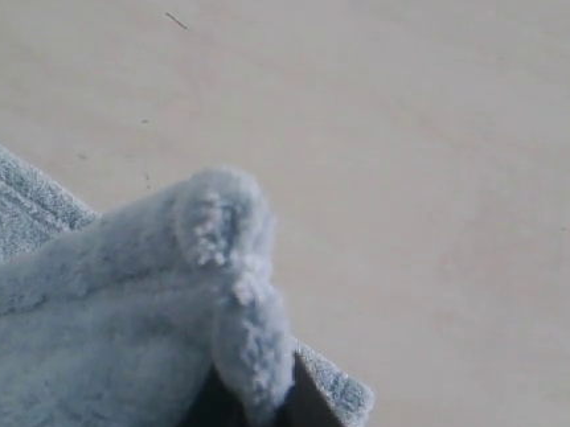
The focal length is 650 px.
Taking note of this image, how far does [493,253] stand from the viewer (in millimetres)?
434

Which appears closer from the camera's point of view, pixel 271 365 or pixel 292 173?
pixel 271 365

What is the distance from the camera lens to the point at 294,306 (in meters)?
0.380

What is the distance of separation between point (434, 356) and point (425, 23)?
9.85 inches

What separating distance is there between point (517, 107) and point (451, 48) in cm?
6.5

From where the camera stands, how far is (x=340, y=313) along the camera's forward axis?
0.387m

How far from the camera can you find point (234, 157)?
0.409 metres

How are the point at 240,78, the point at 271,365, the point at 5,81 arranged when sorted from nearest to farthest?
the point at 271,365 → the point at 5,81 → the point at 240,78

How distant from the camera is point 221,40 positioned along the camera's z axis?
1.446ft

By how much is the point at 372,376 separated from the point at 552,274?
0.494 ft

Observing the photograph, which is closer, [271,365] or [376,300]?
[271,365]

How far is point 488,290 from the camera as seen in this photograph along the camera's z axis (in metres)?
0.422

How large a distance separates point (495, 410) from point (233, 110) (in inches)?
9.60

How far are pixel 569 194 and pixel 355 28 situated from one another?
0.192 m

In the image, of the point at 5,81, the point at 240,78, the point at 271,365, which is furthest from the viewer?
the point at 240,78

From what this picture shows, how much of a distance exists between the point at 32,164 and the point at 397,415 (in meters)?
0.253

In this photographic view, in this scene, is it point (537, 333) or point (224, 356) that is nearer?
point (224, 356)

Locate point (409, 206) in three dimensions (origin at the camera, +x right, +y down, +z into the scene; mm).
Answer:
(81, -4, 429)

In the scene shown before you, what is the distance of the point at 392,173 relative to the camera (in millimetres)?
436

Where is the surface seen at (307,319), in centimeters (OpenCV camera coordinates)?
(1.3, 6.2, 37.9)

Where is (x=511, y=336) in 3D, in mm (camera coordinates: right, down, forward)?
(141, 77, 414)

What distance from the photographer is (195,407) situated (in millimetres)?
93

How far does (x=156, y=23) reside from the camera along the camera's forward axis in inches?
17.02
